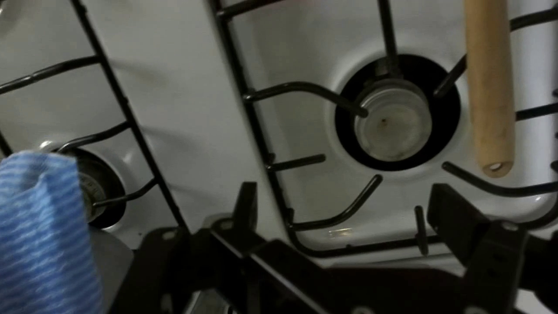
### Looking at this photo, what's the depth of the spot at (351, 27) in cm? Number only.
25.0

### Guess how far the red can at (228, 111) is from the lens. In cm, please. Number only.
Not visible.

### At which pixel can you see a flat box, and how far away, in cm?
Not in view.

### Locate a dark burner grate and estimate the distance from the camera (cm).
(258, 130), 27.5 centimetres

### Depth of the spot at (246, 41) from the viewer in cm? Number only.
26.1

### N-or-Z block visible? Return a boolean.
False

